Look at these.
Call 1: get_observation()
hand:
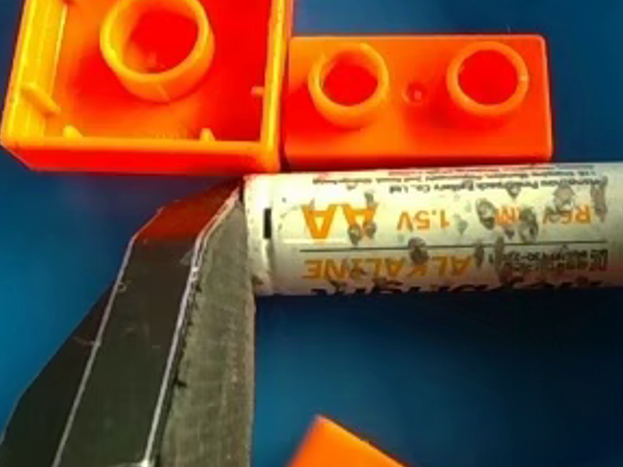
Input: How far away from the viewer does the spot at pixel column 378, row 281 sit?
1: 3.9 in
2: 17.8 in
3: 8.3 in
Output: 1: 3.9 in
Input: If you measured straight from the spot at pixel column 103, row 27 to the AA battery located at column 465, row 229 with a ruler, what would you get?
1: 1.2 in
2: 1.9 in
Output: 2: 1.9 in
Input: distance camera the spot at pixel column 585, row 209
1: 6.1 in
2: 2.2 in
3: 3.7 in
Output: 3: 3.7 in
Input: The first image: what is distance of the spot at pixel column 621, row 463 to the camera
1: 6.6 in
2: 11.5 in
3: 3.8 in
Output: 3: 3.8 in
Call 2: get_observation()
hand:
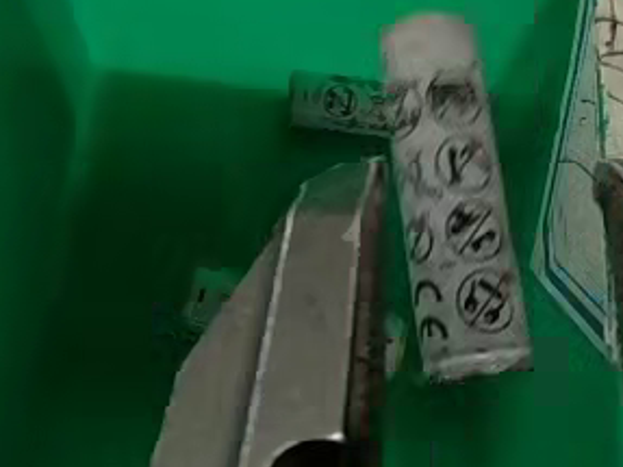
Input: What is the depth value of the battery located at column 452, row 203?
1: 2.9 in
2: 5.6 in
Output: 2: 5.6 in
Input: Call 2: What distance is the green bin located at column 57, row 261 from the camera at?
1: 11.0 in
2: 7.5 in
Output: 2: 7.5 in
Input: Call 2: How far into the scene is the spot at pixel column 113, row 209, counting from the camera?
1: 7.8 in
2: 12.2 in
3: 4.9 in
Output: 1: 7.8 in
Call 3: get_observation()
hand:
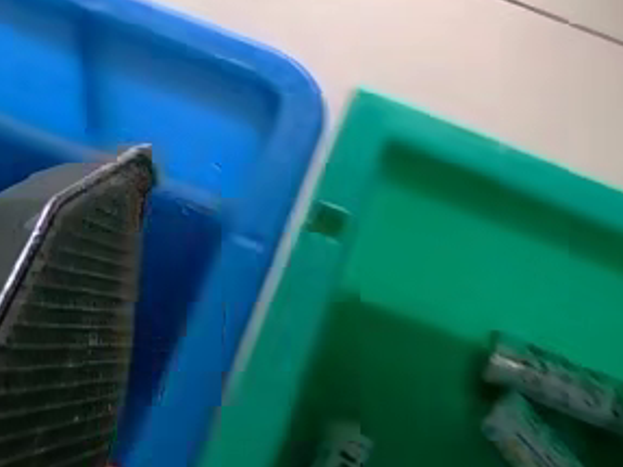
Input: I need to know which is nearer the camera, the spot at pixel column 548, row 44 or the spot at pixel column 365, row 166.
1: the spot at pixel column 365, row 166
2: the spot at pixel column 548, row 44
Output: 1: the spot at pixel column 365, row 166
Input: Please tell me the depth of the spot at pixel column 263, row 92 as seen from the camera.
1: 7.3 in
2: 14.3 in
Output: 1: 7.3 in
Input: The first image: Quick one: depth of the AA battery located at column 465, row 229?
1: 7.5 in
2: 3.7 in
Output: 2: 3.7 in
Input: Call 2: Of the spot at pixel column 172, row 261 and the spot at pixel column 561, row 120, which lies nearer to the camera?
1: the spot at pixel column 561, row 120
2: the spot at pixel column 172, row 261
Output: 1: the spot at pixel column 561, row 120
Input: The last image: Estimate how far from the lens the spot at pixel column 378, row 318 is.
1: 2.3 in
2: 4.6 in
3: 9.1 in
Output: 3: 9.1 in
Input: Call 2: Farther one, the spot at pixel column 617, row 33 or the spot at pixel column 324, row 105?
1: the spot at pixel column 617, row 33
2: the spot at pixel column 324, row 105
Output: 2: the spot at pixel column 324, row 105
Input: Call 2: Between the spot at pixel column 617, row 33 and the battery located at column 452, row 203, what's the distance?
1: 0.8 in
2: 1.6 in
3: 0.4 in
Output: 2: 1.6 in
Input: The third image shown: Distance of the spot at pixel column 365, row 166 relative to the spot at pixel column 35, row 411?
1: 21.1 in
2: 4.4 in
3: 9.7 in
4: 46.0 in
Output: 2: 4.4 in
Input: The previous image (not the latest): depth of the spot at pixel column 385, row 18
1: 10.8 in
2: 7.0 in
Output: 2: 7.0 in
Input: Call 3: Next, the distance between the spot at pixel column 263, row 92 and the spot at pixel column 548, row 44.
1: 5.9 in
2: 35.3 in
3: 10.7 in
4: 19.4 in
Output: 1: 5.9 in
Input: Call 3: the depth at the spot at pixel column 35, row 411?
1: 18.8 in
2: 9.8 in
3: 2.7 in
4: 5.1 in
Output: 3: 2.7 in
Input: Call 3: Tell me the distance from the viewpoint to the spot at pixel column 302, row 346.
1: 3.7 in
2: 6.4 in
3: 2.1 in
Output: 2: 6.4 in
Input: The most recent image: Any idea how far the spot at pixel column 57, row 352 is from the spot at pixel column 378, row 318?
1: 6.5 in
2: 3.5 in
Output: 1: 6.5 in
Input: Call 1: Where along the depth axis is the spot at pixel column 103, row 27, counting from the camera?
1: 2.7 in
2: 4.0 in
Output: 2: 4.0 in
